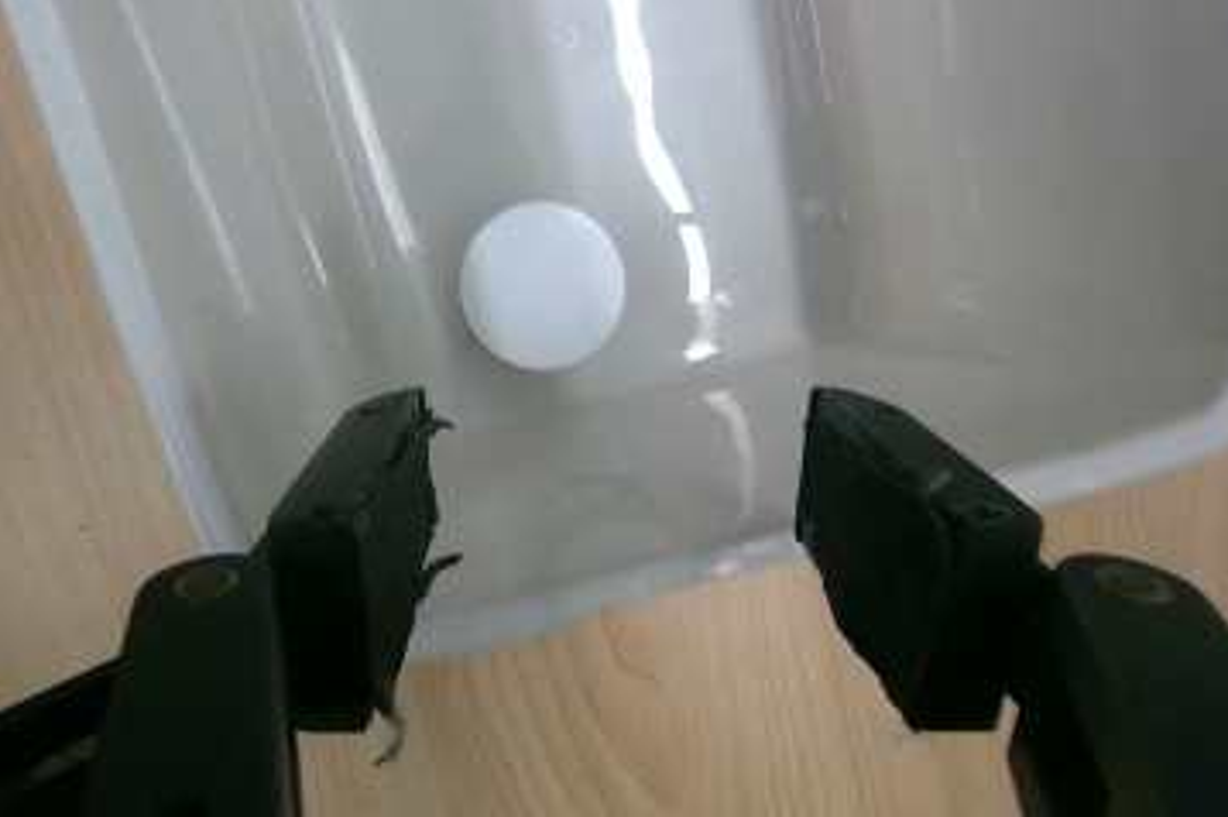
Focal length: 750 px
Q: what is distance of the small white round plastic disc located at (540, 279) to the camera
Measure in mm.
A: 182 mm
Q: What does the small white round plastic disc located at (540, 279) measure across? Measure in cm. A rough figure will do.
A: 4 cm
